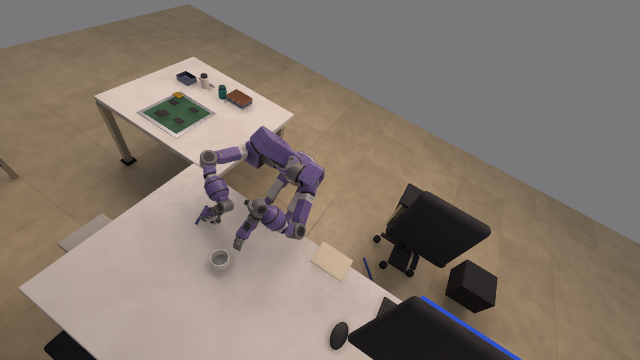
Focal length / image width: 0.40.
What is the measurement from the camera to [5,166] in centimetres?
214.8

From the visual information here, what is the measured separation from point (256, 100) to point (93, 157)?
1648 mm

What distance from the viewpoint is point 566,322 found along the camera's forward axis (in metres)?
2.582

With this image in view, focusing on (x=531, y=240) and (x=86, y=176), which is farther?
(x=531, y=240)

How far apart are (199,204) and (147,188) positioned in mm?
1152

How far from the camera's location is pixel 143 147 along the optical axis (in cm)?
274.4

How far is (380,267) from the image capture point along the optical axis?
2.479 m

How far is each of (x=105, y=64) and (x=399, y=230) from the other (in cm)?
399.9

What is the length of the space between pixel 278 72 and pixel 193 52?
125.7cm

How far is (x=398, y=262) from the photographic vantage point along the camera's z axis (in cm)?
239.8

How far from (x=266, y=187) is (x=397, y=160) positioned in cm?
174.2

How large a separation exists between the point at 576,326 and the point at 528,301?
1.553ft

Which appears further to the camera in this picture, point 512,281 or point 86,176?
point 512,281

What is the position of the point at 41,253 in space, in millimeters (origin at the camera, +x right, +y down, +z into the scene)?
(-2035, 537, 1973)

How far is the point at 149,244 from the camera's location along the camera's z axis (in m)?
1.469

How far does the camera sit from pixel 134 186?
2.459 meters

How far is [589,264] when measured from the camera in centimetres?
311.5

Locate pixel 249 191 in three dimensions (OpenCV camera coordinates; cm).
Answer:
(-70.5, 11.5, 270.0)

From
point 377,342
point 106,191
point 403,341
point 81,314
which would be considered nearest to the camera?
point 403,341

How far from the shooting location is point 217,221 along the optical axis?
4.696ft

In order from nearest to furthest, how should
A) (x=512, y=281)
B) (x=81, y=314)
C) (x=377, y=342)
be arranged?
(x=377, y=342)
(x=81, y=314)
(x=512, y=281)

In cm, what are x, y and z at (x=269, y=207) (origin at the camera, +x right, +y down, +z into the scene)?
(-25.5, 13.9, 136.2)

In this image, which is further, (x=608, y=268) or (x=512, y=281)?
(x=608, y=268)
